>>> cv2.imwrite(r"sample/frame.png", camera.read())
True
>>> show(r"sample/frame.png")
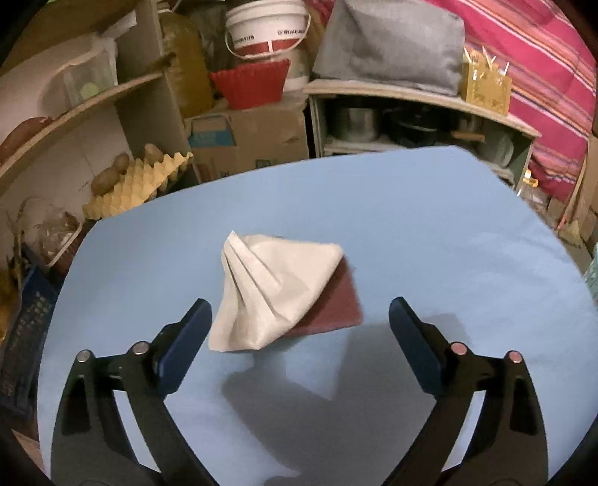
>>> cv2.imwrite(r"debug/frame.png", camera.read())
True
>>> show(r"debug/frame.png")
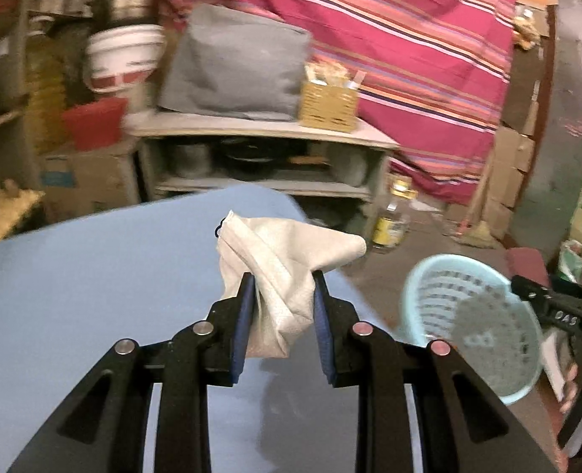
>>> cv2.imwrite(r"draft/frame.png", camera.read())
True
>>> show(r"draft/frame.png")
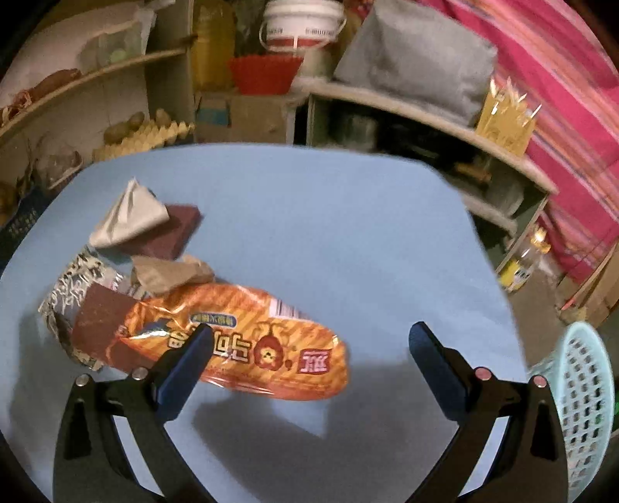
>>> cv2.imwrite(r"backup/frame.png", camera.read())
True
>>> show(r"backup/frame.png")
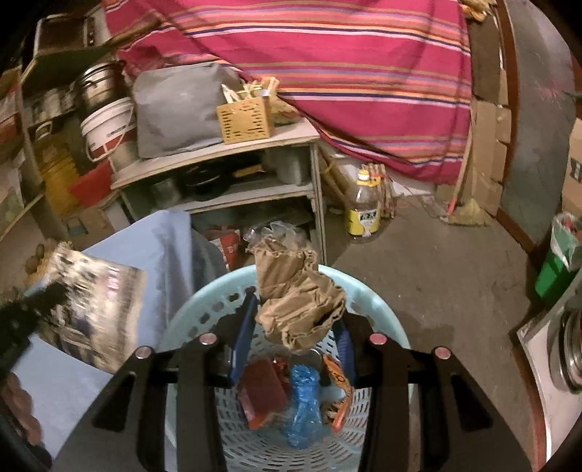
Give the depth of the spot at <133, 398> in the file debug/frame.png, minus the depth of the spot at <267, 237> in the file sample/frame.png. -12.0 centimetres.
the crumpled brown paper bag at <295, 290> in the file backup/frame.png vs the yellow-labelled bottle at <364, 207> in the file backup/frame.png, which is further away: The yellow-labelled bottle.
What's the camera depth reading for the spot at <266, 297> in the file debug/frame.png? 11.3 centimetres.
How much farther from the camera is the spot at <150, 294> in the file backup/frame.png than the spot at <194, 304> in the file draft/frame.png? 14.4 centimetres.
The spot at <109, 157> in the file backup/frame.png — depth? 69.9 centimetres.
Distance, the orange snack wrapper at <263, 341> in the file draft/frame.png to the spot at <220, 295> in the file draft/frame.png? 3.7 centimetres.
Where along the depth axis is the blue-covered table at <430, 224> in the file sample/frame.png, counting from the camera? 21.3 centimetres.
